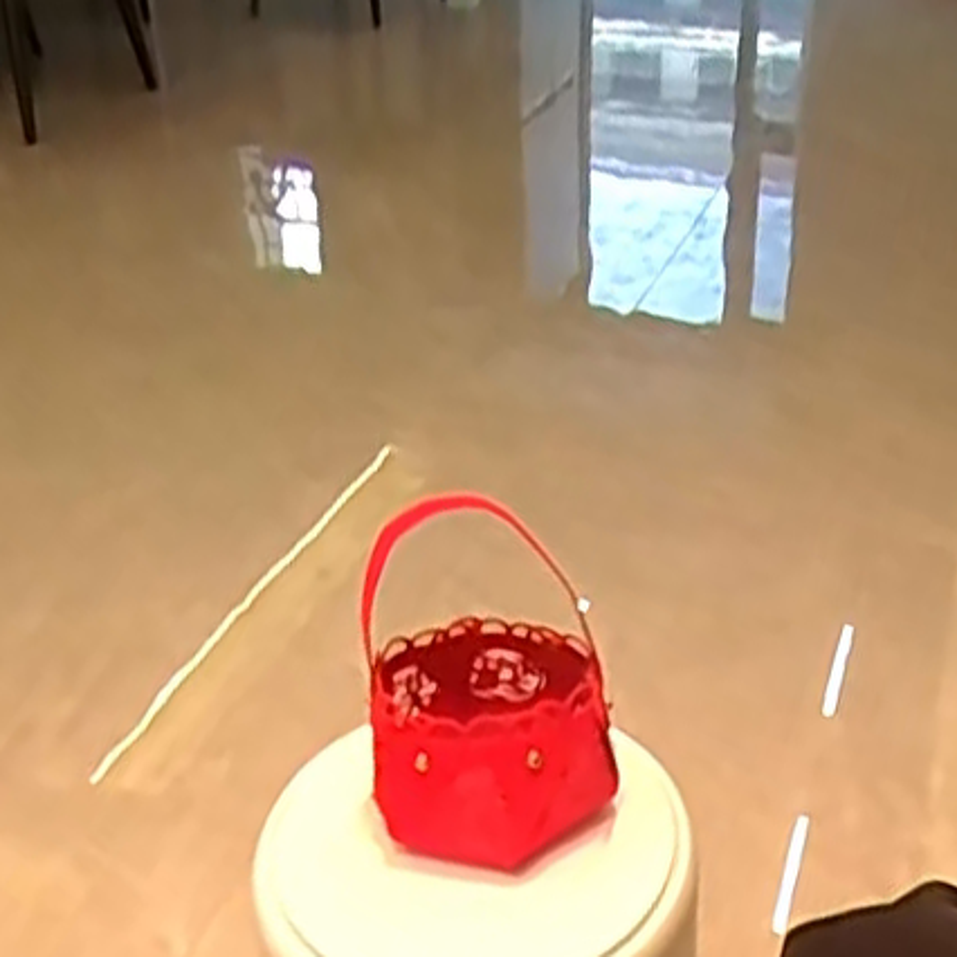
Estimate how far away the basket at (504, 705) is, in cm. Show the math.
Opposite edges: (472, 493), (501, 870)
Real size ≈ 18.9 cm
Size in pixels = √((501 − 472)² + (870 − 493)²) = 378 px
Focal length ≈ 1330 px
Depth = focal length × real size ÷ size in pixels = 1330 × 18.9 ÷ 378 = 66.5 cm
